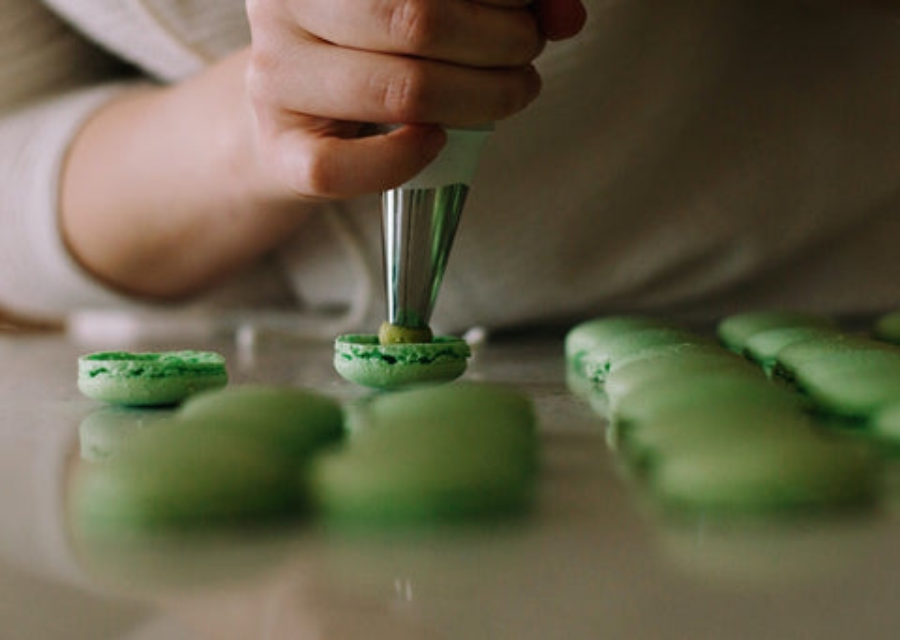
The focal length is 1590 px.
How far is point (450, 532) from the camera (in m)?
0.299
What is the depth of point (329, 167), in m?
0.438
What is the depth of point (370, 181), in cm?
43.0
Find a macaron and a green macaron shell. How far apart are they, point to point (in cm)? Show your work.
Macaron: at (767, 475), depth: about 30.4 cm
Green macaron shell: at (182, 483), depth: about 30.4 cm
Offset across the image: about 11.2 cm
Depth offset = 30.4 - 30.4 = 0.0 cm
Straight-line distance = sqrt(offset across the image^2 + depth offset^2) = sqrt(11.2^2 + 0.0^2) = 11.2 cm
